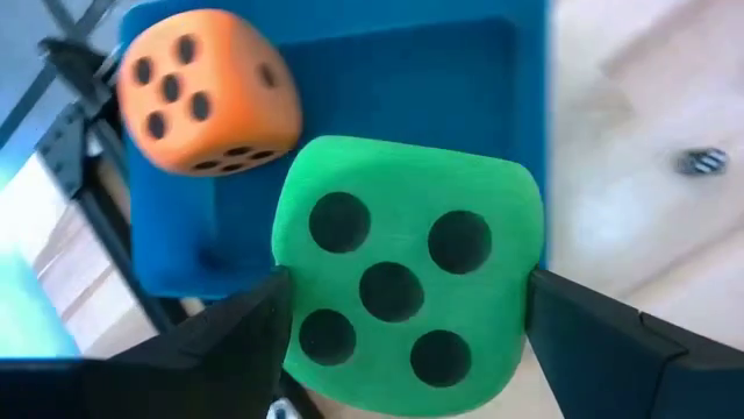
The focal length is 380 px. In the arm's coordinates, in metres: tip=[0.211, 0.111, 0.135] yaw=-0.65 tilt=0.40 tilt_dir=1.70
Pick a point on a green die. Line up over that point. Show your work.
Green die: at (409, 227)
Going straight down, the gripper lands at: (410, 278)
Gap right in the picture ~ 0.002 m
Gap up in the picture ~ 0.015 m
Picture right, in the arm's axes = (cos(yaw), sin(yaw)) = (cos(-0.65), sin(-0.65)) = (0.796, -0.605)
Picture up, in the arm's axes = (-sin(yaw), cos(yaw)) = (0.605, 0.796)
Move = gap right * picture right + gap up * picture up = 0.002 * (0.796, -0.605) + 0.015 * (0.605, 0.796) = (0.011, 0.011) m
Goal = tip + move = (0.211, 0.111) + (0.011, 0.011) = (0.222, 0.122) m
Distance to move = sqrt(0.011**2 + 0.011**2) = 0.016 m
Already lined up (within 0.02 m)? 0.016 < 0.02, so yes
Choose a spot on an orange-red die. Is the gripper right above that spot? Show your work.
Orange-red die: at (210, 103)
Going straight down, the gripper lands at: (410, 278)
Gap right in the picture ~ -0.123 m
Gap up in the picture ~ 0.072 m
Picture right, in the arm's axes = (cos(yaw), sin(yaw)) = (cos(-0.65), sin(-0.65)) = (0.796, -0.605)
Picture up, in the arm's axes = (-sin(yaw), cos(yaw)) = (0.605, 0.796)
Move = gap right * picture right + gap up * picture up = -0.123 * (0.796, -0.605) + 0.072 * (0.605, 0.796) = (-0.054, 0.132) m
Goal = tip + move = (0.211, 0.111) + (-0.054, 0.132) = (0.157, 0.243) m
Distance to move = sqrt((-0.054)**2 + 0.132**2) = 0.143 m
Lined up (within 0.02 m)? 0.143 >= 0.02, so no
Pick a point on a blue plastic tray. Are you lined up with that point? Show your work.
Blue plastic tray: at (420, 70)
Going straight down, the gripper lands at: (410, 278)
Gap right in the picture ~ -0.024 m (as if seen from straight overhead; perspective puts the point's pixel right of the landing spot)
Gap up in the picture ~ 0.105 m
Picture right, in the arm's axes = (cos(yaw), sin(yaw)) = (cos(-0.65), sin(-0.65)) = (0.796, -0.605)
Picture up, in the arm's axes = (-sin(yaw), cos(yaw)) = (0.605, 0.796)
Move = gap right * picture right + gap up * picture up = -0.024 * (0.796, -0.605) + 0.105 * (0.605, 0.796) = (0.044, 0.098) m
Goal = tip + move = (0.211, 0.111) + (0.044, 0.098) = (0.255, 0.209) m
Distance to move = sqrt(0.044**2 + 0.098**2) = 0.107 m
Lined up (within 0.02 m)? 0.107 >= 0.02, so no
